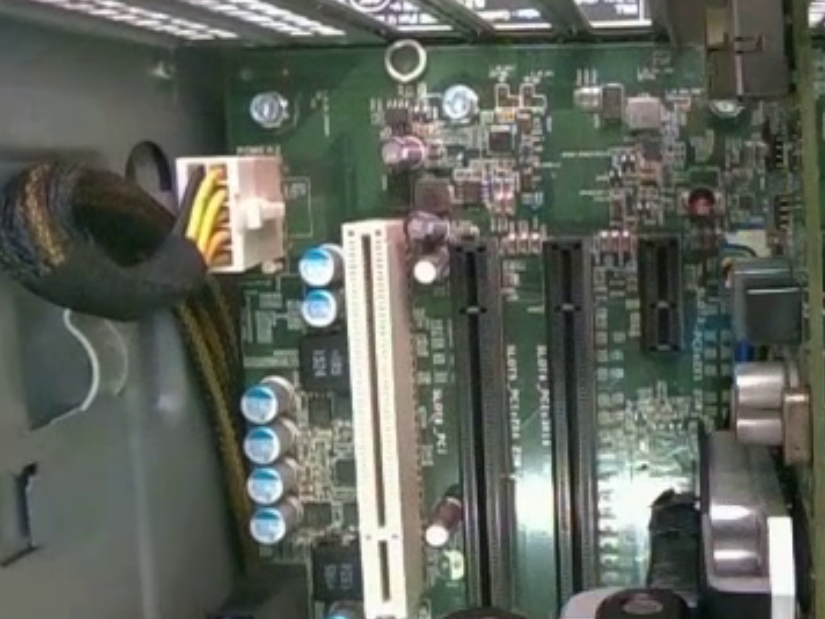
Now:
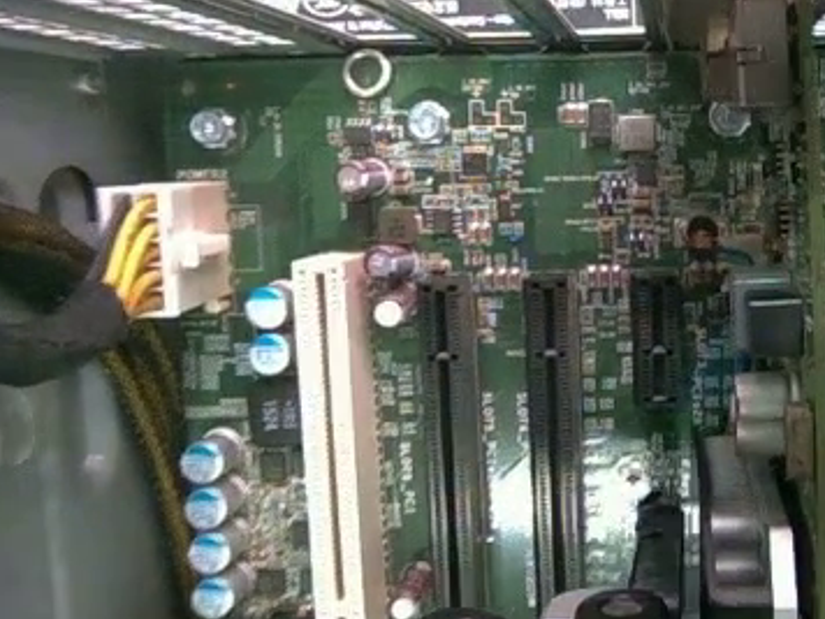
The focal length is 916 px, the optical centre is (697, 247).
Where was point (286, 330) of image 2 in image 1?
[333, 287]
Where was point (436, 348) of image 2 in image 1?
[467, 303]
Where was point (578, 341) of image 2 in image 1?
[591, 299]
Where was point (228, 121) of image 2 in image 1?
[282, 103]
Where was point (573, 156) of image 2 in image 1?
[587, 134]
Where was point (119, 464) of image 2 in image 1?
[187, 405]
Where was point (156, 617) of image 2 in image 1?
[219, 541]
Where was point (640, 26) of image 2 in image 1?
[647, 19]
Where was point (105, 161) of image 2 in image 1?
[175, 137]
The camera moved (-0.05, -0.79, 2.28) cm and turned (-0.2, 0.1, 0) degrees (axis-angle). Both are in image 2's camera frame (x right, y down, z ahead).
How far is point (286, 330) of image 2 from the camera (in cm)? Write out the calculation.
In image 1: (333, 287)
Lens distortion: small
Without the rotation = (333, 287) rotated by (0.2, -0.1, 0) degrees = (331, 284)
Disparity in y = 284 − 330 = -46 px
Pixels from centre = 284 − 247 = 37 px
Depth = (focal length × move down − pixels from centre × move ahead) ÷ disparity = (916 × (-0.79) − 37 × 2.28) ÷ (-46) = (-723.64 − 84.36) ÷ (-46) = -808 ÷ (-46) = 17.6 cm
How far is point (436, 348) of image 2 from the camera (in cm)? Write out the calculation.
In image 1: (467, 303)
Lens distortion: small
Without the rotation = (467, 303) rotated by (0.2, -0.1, 0) degrees = (465, 300)
Disparity in y = 300 − 348 = -48 px
Pixels from centre = 300 − 247 = 53 px
Depth = (focal length × move down − pixels from centre × move ahead) ÷ disparity = (916 × (-0.79) − 53 × 2.28) ÷ (-48) = (-723.64 − 120.84) ÷ (-48) = -844.48 ÷ (-48) = 17.6 cm
